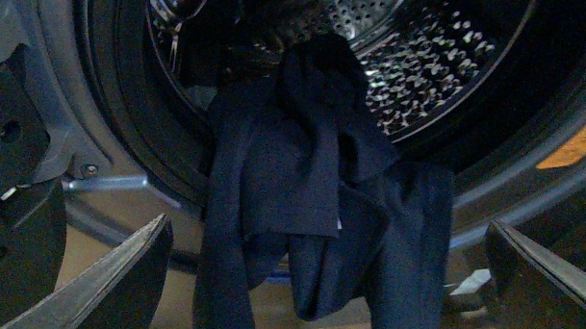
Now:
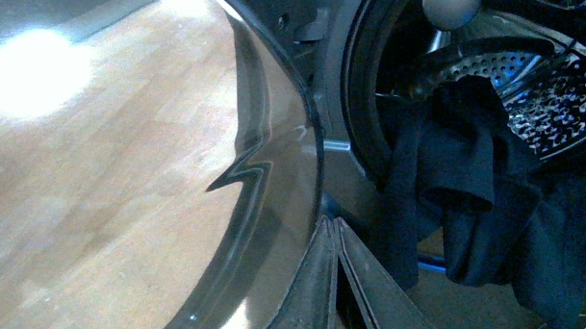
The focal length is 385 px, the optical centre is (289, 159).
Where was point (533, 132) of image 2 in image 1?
[404, 83]
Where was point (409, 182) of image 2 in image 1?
[230, 221]
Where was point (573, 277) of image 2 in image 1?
[430, 293]
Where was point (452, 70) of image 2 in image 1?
[318, 11]
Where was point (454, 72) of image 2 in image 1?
[320, 13]
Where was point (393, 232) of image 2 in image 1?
[216, 288]
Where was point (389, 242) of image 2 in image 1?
[214, 300]
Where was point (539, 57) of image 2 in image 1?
out of view
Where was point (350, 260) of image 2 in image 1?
on the gripper
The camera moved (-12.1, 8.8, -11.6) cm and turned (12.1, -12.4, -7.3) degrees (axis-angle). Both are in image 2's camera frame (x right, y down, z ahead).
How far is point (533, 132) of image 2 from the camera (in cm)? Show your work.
In image 1: (404, 83)
Lens distortion: small
Corrected for the turn = (404, 83) rotated by (-12.1, 12.4, 7.3) degrees = (504, 184)
Parallax in y = 184 - 132 = 52 px
Pixels from centre = 184 - 159 = 25 px
Depth = (focal length · move down - pixels from centre · move ahead) / parallax = (385 · 8.8 - 25 · (-11.6)) / 52 = (3388 - (-290)) / 52 = 3678 / 52 = 70.7 cm
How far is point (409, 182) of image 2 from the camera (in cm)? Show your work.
In image 1: (230, 221)
Lens distortion: small
Corrected for the turn = (230, 221) rotated by (-12.1, 12.4, 7.3) degrees = (300, 304)
Parallax in y = 304 - 182 = 122 px
Pixels from centre = 304 - 159 = 145 px
Depth = (focal length · move down - pixels from centre · move ahead) / parallax = (385 · 8.8 - 145 · (-11.6)) / 122 = (3388 - (-1682)) / 122 = 5070 / 122 = 41.6 cm
